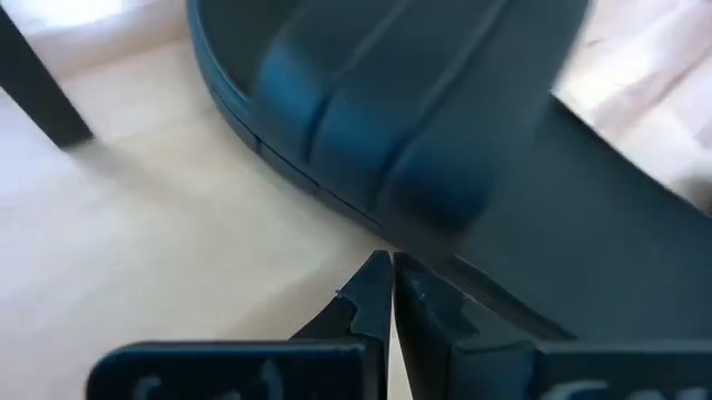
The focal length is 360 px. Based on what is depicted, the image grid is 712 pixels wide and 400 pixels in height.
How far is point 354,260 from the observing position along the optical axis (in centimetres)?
13.9

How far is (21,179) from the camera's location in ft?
0.379

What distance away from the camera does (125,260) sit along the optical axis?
0.117 meters

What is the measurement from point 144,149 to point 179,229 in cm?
3.3

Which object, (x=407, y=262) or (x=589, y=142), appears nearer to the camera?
(x=407, y=262)

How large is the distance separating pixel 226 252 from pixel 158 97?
0.216 feet

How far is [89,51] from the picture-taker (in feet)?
0.438

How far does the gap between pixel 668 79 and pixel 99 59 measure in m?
0.312

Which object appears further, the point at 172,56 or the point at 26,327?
the point at 172,56

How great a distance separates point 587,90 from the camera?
0.205 metres

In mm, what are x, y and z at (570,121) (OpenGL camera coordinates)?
(113, 44, -191)

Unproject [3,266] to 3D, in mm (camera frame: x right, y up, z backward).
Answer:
(-107, -19, -107)

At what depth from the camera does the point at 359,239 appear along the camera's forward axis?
0.143 m

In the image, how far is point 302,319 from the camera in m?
0.126

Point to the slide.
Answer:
(388,122)

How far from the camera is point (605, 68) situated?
215 millimetres

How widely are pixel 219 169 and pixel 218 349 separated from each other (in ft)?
0.367
